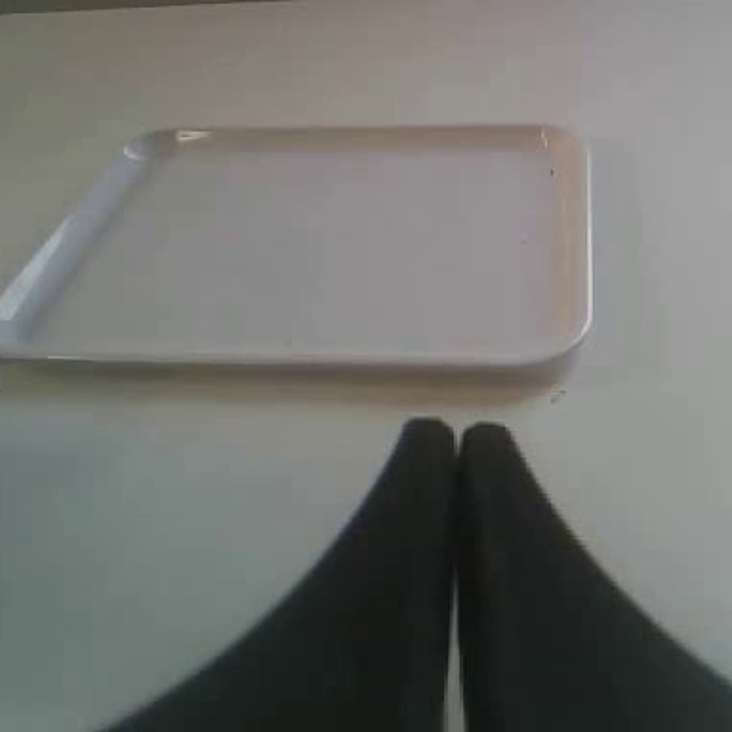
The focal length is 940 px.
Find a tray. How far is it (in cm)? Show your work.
Position in the image: (305, 246)
Edges: (39, 247), (589, 247)
Size in pixels = 589 − 39 = 550 px
Real size ≈ 27.0 cm
Depth = focal length × real size ÷ size in pixels = 940 × 27.0 ÷ 550 = 46.1 cm
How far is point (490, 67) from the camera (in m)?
0.609
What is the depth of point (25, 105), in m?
0.624
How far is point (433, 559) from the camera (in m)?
0.084
